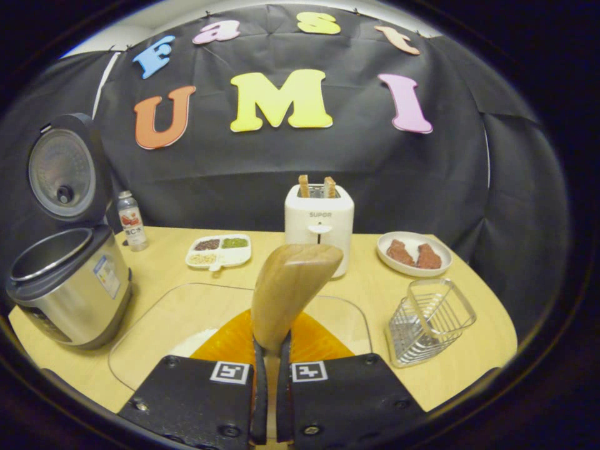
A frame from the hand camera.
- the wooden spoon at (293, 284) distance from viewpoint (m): 0.084
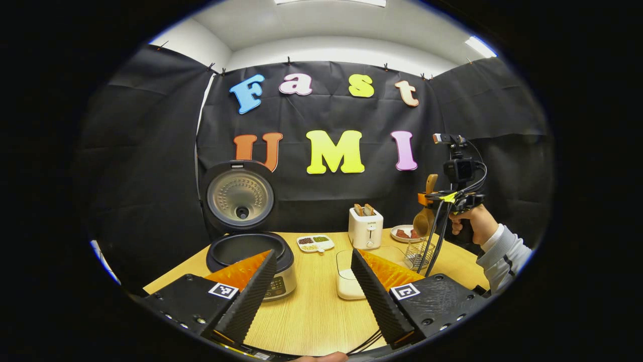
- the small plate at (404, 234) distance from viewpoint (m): 0.653
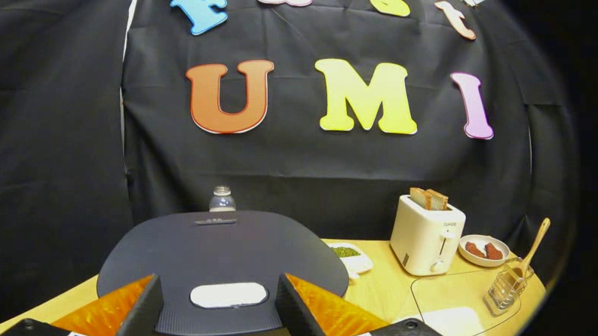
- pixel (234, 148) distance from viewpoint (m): 0.739
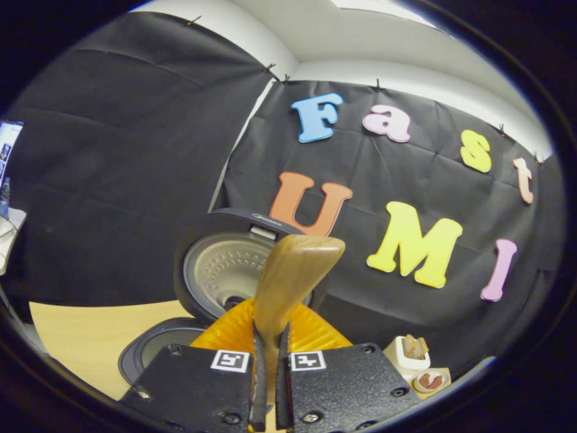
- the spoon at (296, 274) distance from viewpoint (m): 0.088
